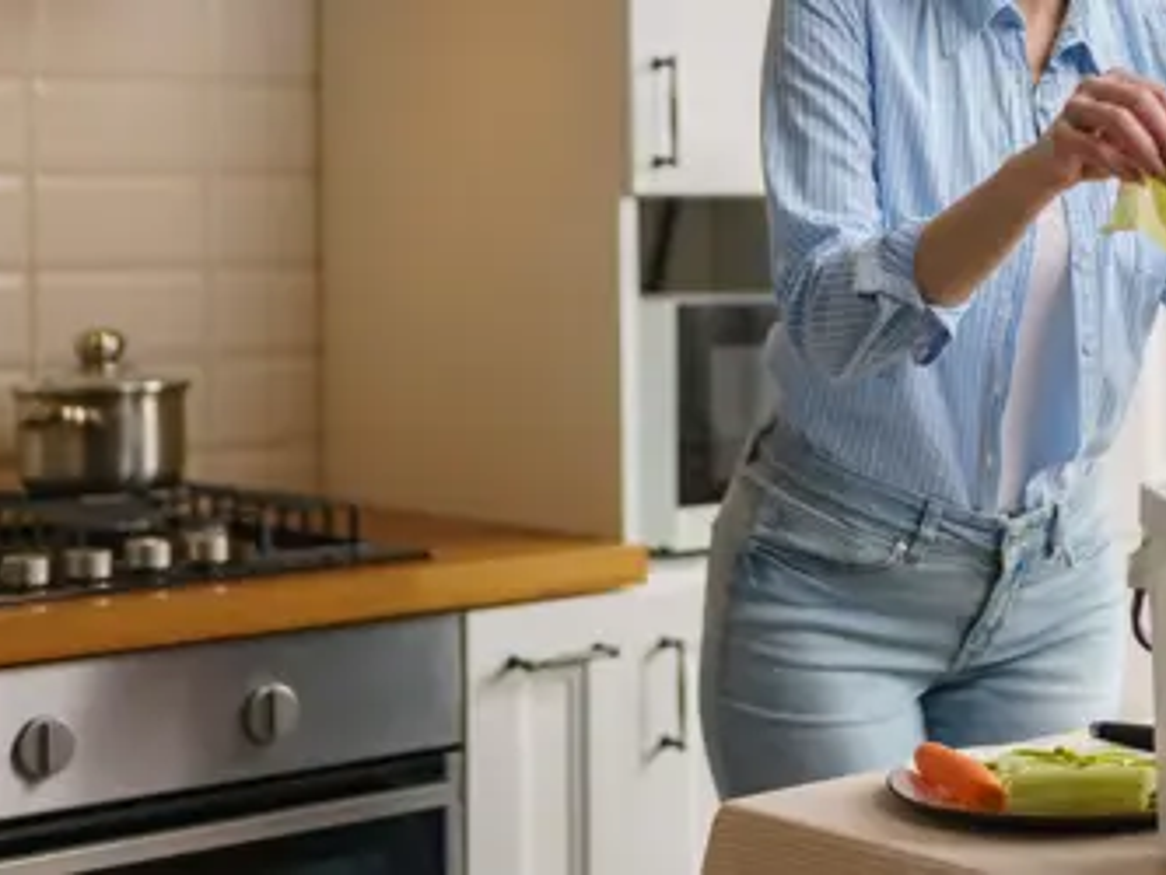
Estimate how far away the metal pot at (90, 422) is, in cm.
270.9
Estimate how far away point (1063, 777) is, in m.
1.456
